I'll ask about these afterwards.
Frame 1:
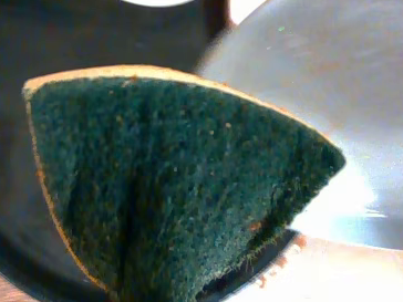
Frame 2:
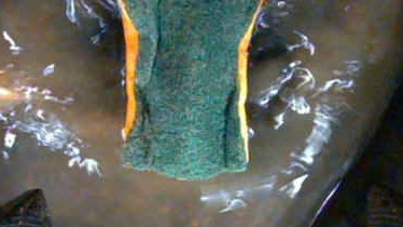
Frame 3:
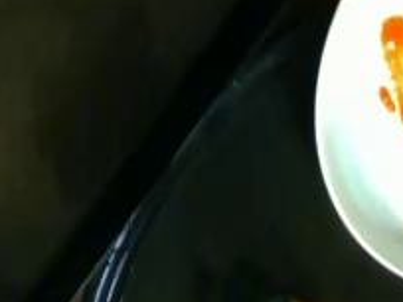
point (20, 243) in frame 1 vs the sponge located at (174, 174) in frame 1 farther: point (20, 243) in frame 1
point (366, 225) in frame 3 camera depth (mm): 254
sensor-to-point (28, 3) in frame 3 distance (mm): 232
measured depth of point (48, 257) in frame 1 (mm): 220
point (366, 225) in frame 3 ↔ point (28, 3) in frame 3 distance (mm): 155
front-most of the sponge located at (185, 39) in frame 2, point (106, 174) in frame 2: sponge located at (185, 39) in frame 2
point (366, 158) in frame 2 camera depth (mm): 163
